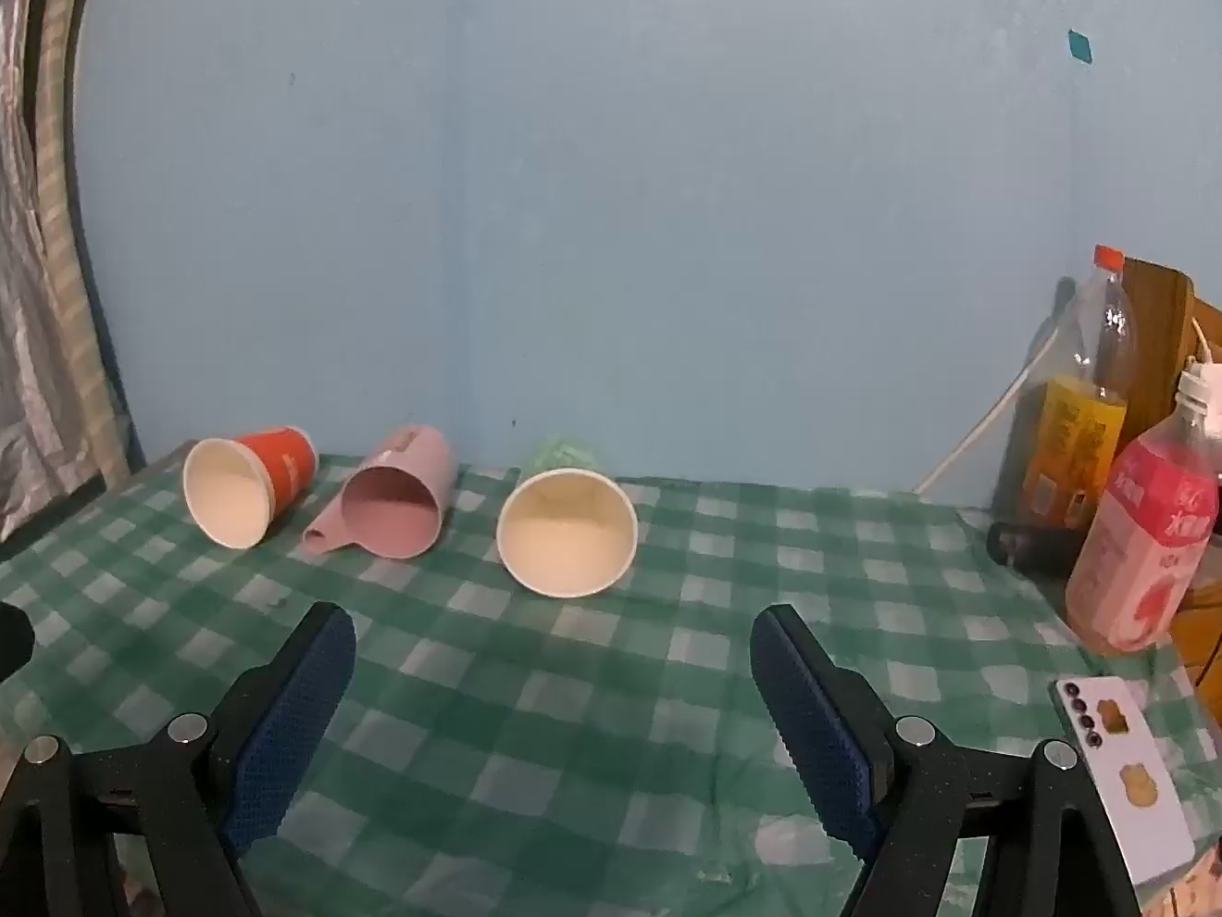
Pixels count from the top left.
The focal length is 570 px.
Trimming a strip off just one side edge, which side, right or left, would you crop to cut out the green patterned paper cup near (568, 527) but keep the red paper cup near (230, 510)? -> right
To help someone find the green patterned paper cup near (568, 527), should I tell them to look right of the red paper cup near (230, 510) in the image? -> yes
